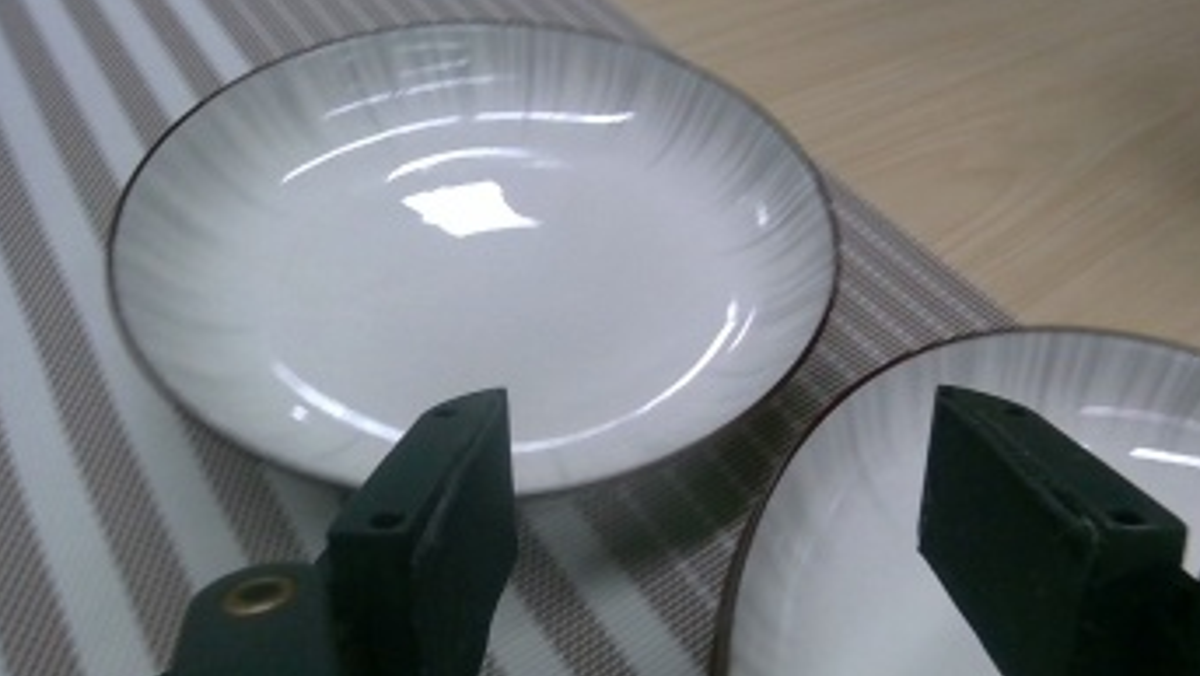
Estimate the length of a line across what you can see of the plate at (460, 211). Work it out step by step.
Physical size ~ 17.7 cm
Opposite edges: (110, 259), (834, 259)
Size in pixels = 834 - 110 = 724 px
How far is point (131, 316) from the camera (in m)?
0.166
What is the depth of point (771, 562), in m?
0.142
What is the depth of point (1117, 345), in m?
0.178
